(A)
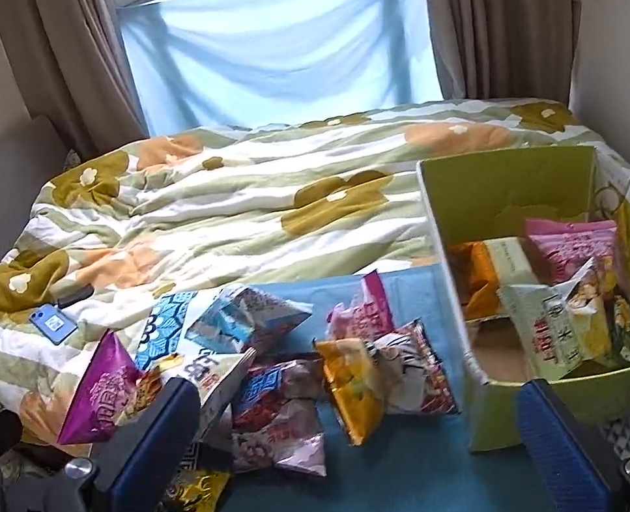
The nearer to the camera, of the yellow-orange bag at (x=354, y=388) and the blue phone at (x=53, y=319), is the yellow-orange bag.
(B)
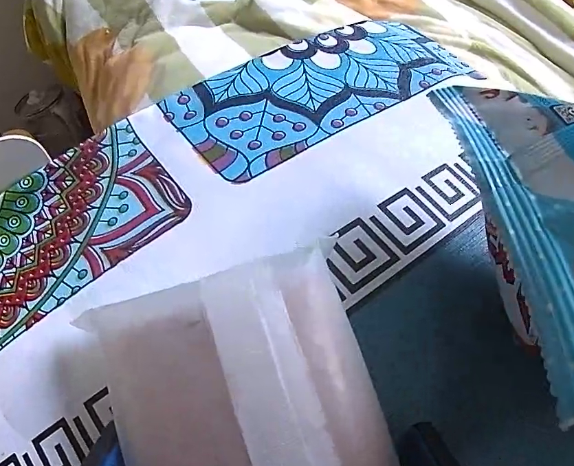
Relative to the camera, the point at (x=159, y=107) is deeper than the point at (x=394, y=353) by 5.6 centimeters.
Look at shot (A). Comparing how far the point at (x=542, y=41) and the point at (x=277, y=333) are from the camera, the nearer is the point at (x=277, y=333).
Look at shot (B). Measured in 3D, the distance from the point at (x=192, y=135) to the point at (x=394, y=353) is 11.1 centimeters.
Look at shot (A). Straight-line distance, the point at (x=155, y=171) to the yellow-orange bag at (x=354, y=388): 111.3 centimeters.
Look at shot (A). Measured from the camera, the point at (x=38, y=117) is 127.4 centimeters away.
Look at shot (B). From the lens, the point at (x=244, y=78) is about 18.1 centimeters away.
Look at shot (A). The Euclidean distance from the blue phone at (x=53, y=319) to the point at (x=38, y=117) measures 98.6 centimeters.
